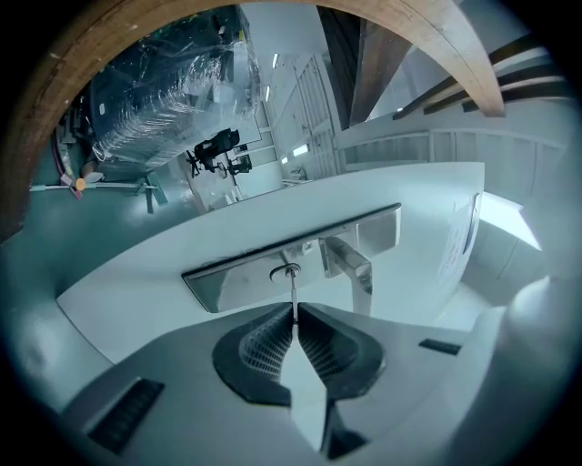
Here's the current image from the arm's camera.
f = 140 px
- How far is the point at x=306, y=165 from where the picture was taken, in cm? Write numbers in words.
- Three hundred seventy-three centimetres.
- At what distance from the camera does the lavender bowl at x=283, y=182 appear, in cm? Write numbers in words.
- Not in frame.
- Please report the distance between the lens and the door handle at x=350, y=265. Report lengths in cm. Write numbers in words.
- Fourteen centimetres.
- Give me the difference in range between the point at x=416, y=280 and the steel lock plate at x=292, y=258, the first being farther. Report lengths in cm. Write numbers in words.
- Thirteen centimetres.
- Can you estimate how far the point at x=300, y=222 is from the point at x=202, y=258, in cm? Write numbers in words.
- Thirteen centimetres.
